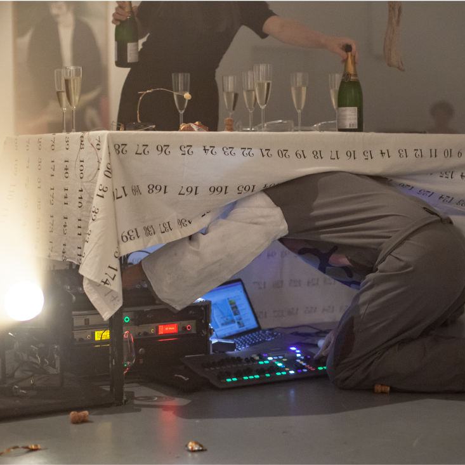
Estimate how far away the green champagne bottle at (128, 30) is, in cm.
261.9
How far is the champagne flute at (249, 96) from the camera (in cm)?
226.4
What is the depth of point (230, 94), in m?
2.365
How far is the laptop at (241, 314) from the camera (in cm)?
257.0
